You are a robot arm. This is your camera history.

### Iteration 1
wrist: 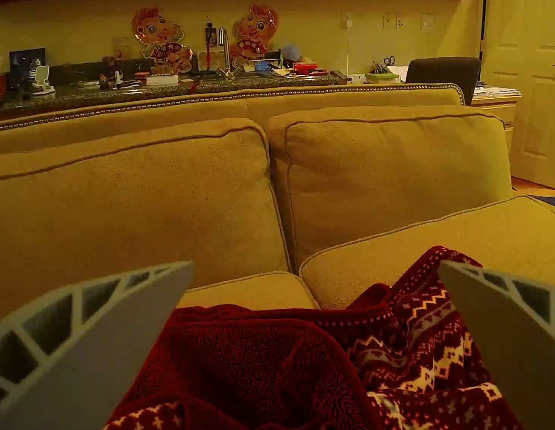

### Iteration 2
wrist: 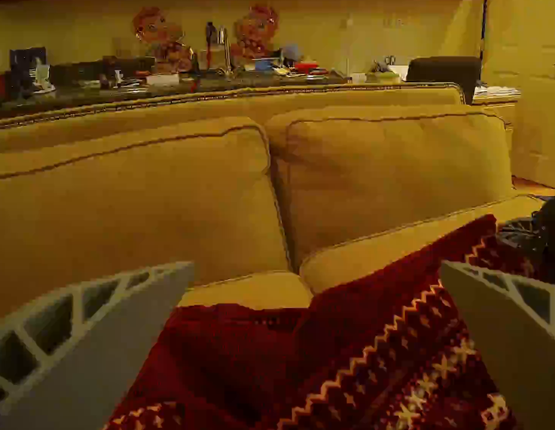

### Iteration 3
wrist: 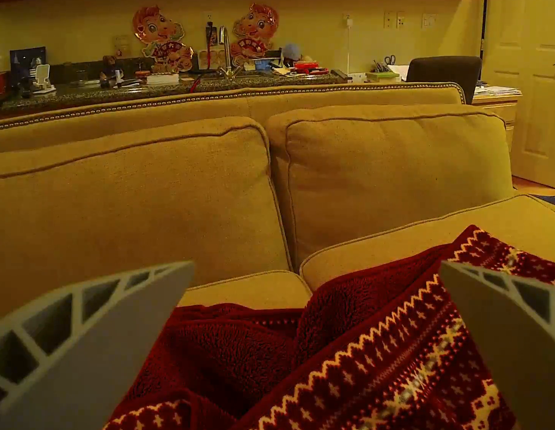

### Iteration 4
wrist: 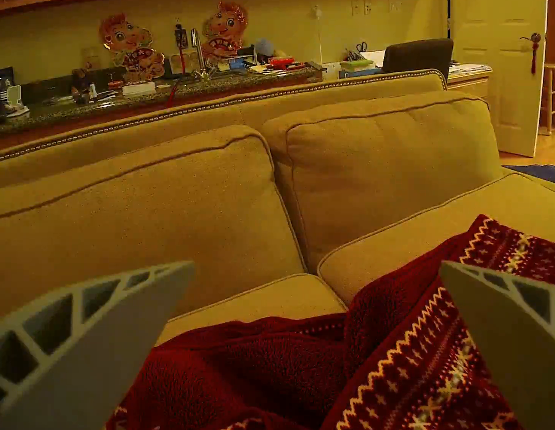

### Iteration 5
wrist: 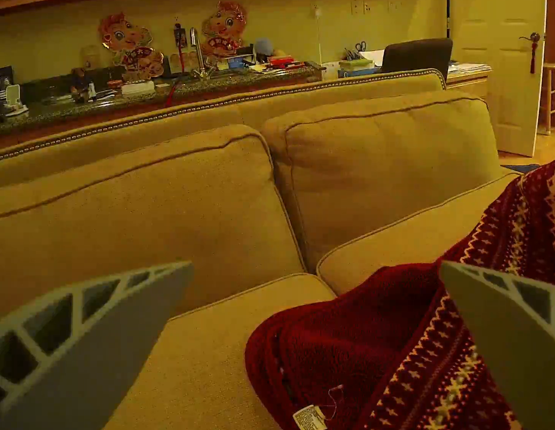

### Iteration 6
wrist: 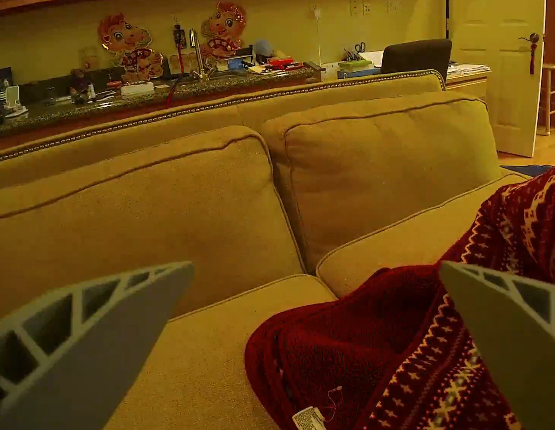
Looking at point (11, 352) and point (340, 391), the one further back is point (340, 391).
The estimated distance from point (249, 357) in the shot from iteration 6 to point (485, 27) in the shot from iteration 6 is two hundred ninety centimetres.
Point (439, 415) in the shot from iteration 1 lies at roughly thirty centimetres from the camera.
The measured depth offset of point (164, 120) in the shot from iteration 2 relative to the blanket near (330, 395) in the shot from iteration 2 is fifty centimetres.
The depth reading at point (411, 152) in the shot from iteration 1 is seventy-eight centimetres.
